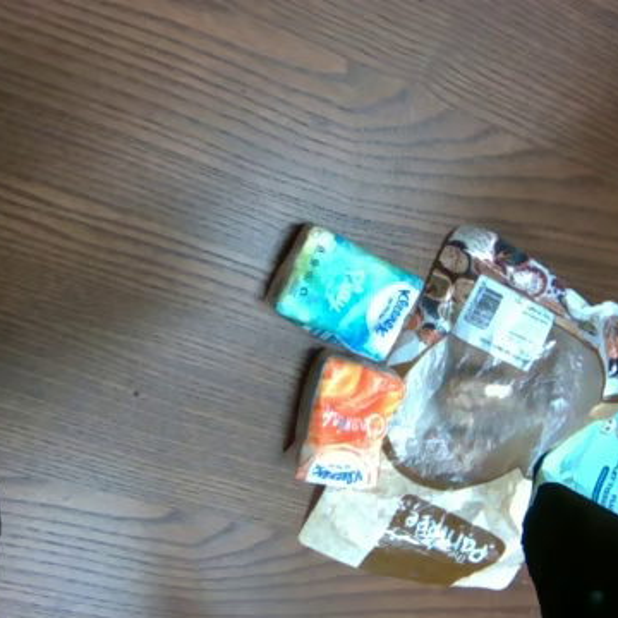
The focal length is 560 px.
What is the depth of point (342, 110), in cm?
31.7
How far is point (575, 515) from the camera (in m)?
0.083
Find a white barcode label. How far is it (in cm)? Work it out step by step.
Position in the image: (503, 325)
Opposite edges: (465, 303), (544, 345)
Span in pixels = sqrt((544 - 465)^2 + (345 - 303)^2) = 89 px
Actual span: about 5.1 cm
Depth = focal length * actual span / span in pixels = 560 * 5.1 / 89 = 32.1 cm
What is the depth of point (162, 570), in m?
0.350
